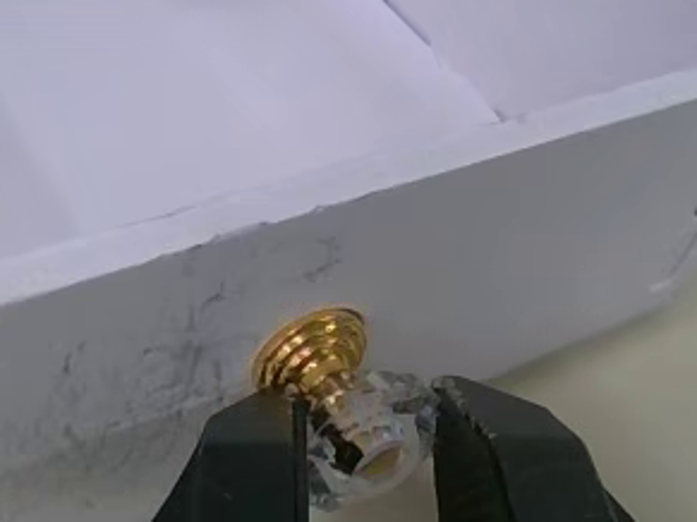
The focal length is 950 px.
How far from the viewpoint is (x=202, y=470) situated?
0.236 ft

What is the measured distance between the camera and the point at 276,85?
0.551 ft

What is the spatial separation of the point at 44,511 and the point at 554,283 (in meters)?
0.066

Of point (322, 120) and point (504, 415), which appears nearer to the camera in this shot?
point (504, 415)

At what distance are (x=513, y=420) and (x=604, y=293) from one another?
55mm

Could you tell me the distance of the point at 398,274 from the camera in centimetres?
9.6

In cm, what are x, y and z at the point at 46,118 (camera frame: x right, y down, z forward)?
(-4.9, -2.3, 15.4)

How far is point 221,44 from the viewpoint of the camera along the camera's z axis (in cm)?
17.4

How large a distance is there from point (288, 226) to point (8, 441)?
1.28 inches

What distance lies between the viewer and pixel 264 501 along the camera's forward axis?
0.226 ft

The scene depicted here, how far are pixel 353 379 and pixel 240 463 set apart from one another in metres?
0.023

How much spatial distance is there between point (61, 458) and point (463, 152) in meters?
0.049

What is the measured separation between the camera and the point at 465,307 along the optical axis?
0.108 m

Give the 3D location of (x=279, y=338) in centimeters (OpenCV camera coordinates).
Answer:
(-0.7, 0.8, 9.3)

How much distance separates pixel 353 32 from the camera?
0.180m

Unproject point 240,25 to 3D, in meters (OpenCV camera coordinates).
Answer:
(-0.020, -0.044, 0.179)

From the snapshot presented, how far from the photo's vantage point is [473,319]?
0.111 metres

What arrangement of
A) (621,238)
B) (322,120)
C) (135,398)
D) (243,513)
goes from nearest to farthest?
1. (243,513)
2. (135,398)
3. (621,238)
4. (322,120)

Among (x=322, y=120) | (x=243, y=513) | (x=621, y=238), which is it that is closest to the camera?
(x=243, y=513)

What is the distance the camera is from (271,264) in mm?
85

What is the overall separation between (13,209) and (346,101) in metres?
0.060

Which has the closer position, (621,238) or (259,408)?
(259,408)
